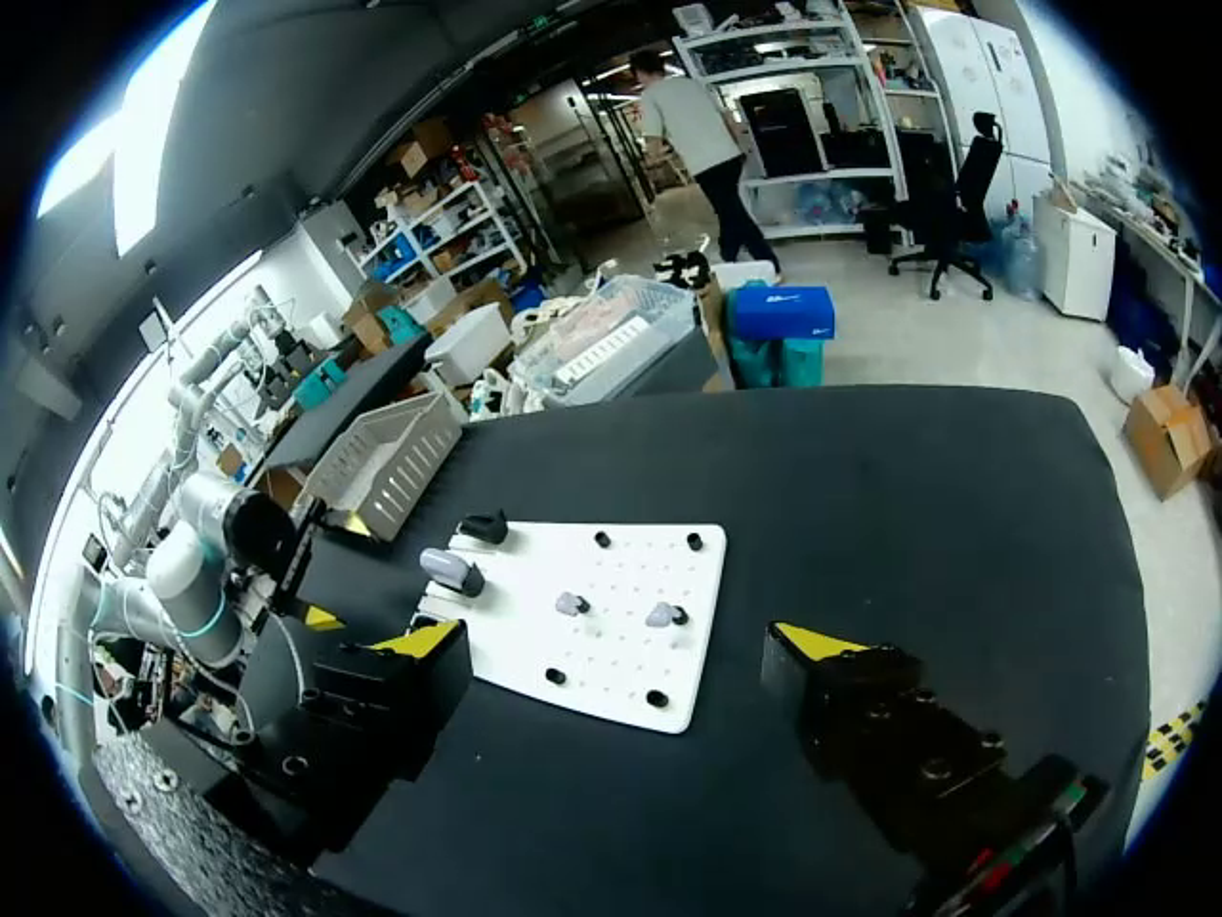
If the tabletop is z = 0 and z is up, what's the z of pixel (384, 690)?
21.7cm
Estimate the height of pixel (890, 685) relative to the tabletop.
18.3cm
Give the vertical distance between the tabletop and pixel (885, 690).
18.3cm
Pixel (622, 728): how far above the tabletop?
0.0cm
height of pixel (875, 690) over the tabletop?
18.4cm
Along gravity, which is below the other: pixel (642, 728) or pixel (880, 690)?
pixel (642, 728)
